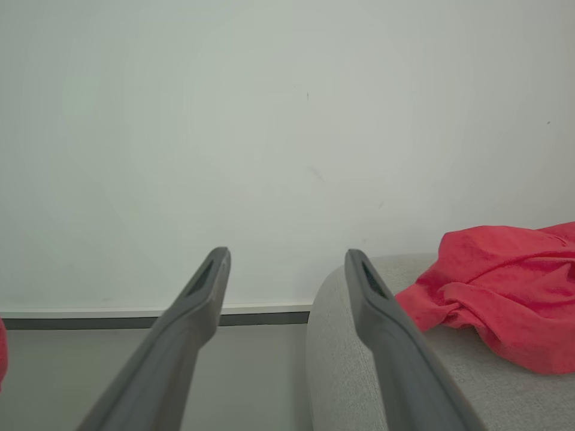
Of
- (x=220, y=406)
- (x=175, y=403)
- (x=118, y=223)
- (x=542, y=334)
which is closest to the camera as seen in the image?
(x=175, y=403)

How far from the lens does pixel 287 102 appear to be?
2.048 feet

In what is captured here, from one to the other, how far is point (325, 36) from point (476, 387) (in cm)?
61.3

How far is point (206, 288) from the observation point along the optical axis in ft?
0.288

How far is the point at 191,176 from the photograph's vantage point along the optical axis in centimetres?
67.0

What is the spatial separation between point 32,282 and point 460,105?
3.699ft

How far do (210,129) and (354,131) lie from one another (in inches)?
12.14

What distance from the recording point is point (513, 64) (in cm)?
60.9

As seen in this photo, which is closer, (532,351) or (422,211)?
(532,351)

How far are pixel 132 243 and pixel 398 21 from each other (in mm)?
757

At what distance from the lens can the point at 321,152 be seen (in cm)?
66.0

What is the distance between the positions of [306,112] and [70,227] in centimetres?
61.7

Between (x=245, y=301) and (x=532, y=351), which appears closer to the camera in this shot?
(x=532, y=351)

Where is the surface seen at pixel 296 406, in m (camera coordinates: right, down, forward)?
(0.017, 0.401, 0.584)

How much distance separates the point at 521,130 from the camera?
25.79 inches

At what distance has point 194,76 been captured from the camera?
60.3 centimetres

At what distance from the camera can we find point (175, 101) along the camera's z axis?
61.7 cm

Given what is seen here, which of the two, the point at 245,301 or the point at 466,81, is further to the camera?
the point at 245,301

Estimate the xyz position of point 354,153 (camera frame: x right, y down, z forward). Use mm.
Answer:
(149, -138, 664)

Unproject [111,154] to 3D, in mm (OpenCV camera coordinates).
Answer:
(-383, -133, 647)

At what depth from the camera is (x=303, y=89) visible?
24.28 inches

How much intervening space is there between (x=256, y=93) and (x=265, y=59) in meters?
0.064

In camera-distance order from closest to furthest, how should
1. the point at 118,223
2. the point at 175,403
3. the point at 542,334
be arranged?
the point at 175,403
the point at 542,334
the point at 118,223
